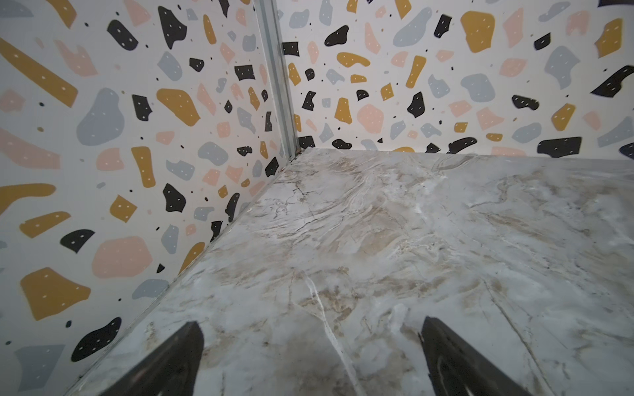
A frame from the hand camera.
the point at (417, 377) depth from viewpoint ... 17.0 centimetres
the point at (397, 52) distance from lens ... 40.7 centimetres
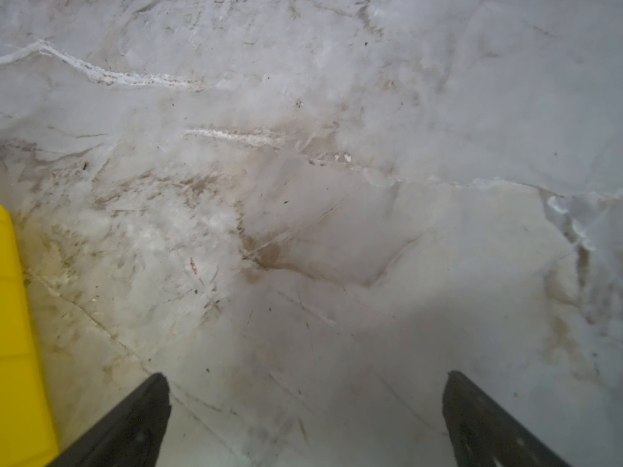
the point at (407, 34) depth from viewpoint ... 16.3 centimetres
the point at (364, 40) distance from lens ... 16.8 centimetres
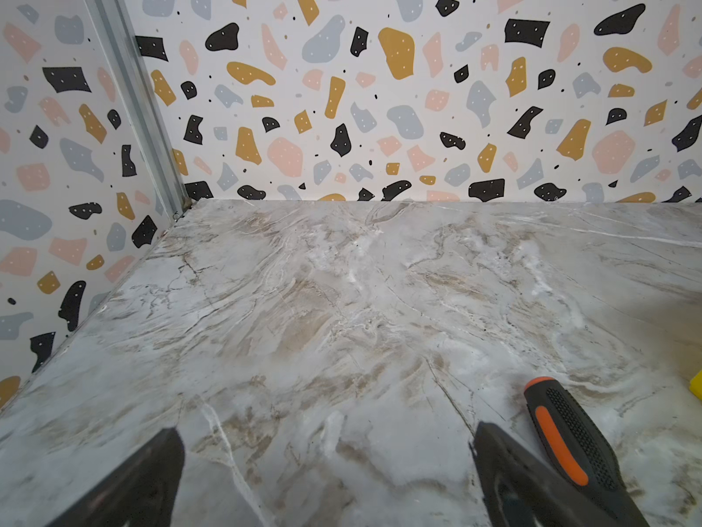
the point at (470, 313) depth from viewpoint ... 29.3 centimetres
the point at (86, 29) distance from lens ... 34.1 centimetres
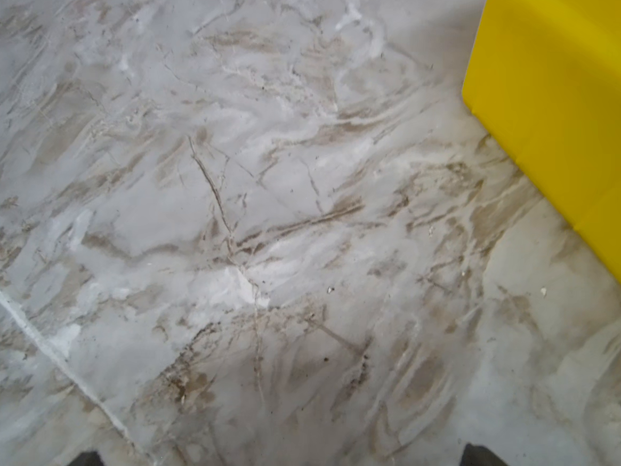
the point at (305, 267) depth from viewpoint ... 20.1 centimetres
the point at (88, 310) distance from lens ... 20.1 centimetres
